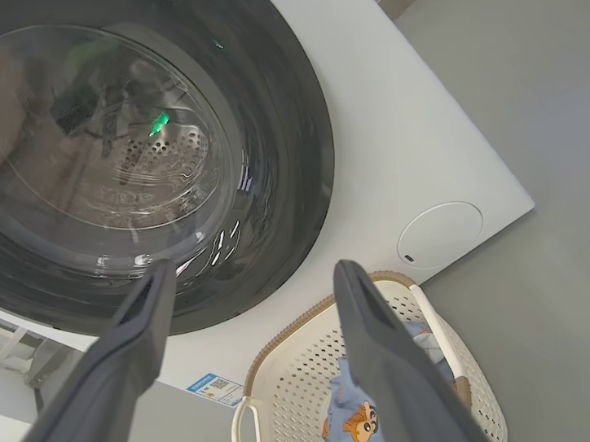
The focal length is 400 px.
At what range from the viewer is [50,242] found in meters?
0.442

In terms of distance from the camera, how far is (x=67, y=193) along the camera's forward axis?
17.27 inches

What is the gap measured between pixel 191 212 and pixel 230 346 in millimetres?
223

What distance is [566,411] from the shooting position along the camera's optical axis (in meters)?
0.413

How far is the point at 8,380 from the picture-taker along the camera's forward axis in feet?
5.145

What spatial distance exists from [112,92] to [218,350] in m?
0.384

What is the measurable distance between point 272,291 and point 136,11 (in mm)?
319

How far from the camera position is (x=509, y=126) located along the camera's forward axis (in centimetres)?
63.0

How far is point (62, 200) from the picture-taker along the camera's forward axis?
1.449 feet

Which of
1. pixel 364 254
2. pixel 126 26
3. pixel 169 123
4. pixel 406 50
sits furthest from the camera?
pixel 364 254

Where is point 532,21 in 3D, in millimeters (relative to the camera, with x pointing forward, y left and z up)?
(706, -395, 334)

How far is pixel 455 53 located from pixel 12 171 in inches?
30.63

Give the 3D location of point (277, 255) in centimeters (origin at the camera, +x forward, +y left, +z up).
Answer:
(43.7, 2.0, -3.7)

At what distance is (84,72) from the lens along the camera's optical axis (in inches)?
14.09

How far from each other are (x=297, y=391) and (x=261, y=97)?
42.0 cm

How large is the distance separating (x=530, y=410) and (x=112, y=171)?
50.5 centimetres

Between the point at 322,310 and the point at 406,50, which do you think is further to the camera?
the point at 322,310

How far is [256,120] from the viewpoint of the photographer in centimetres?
34.7

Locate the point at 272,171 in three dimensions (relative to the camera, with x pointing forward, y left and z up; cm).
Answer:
(38.0, 2.2, 4.7)

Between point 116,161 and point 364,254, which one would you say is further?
point 364,254

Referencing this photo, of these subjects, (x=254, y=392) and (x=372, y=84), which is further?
(x=254, y=392)

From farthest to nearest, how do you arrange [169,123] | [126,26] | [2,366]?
[2,366]
[169,123]
[126,26]

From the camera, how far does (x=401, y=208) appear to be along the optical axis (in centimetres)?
48.0
